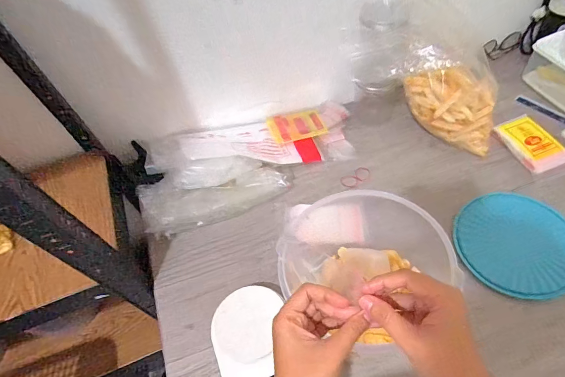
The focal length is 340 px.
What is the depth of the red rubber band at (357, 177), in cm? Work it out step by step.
Endpoints: (343, 186), (369, 170)
Physical span ~ 6.6 cm
Span in pixels = sqrt((369 - 343)**2 + (186 - 170)**2) = 31 px
Depth = focal length * physical span / span in pixels = 340 * 6.6 / 31 = 72.4 cm
